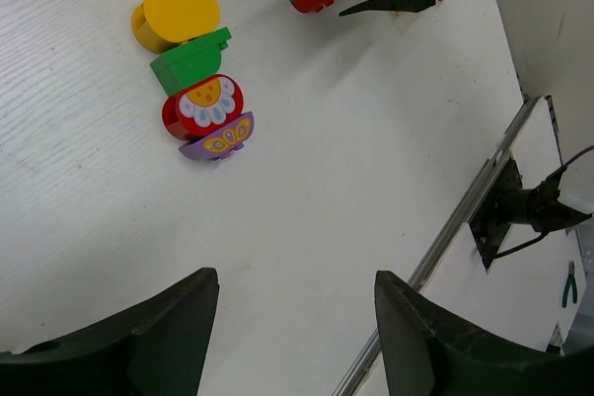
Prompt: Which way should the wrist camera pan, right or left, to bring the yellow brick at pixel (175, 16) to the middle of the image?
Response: left

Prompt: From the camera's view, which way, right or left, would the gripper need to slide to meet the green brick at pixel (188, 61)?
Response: left

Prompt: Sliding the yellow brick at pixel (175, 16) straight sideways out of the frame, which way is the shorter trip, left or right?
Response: left

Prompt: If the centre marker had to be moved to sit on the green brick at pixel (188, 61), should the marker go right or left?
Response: left

